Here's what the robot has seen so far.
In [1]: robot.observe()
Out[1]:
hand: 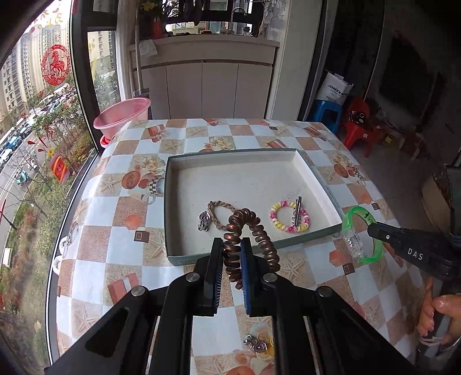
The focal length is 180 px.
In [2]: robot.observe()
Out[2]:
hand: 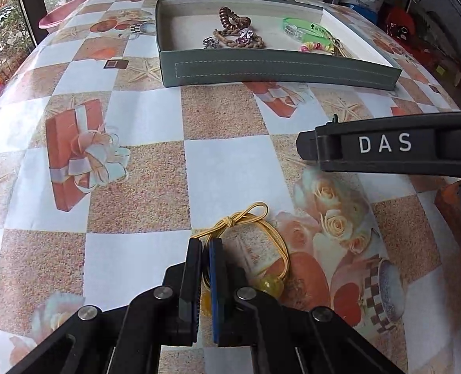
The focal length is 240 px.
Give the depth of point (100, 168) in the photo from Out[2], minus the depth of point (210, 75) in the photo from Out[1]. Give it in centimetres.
-104.1
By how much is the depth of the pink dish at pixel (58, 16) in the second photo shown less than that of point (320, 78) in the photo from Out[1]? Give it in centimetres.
40.9
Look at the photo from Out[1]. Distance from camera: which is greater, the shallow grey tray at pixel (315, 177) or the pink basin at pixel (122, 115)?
pink basin
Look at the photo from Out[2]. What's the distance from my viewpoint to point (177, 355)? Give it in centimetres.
9.6
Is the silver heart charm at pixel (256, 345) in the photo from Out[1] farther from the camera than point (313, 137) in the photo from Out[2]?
yes
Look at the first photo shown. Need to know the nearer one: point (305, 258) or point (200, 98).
point (305, 258)
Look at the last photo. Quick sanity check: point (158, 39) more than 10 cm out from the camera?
yes
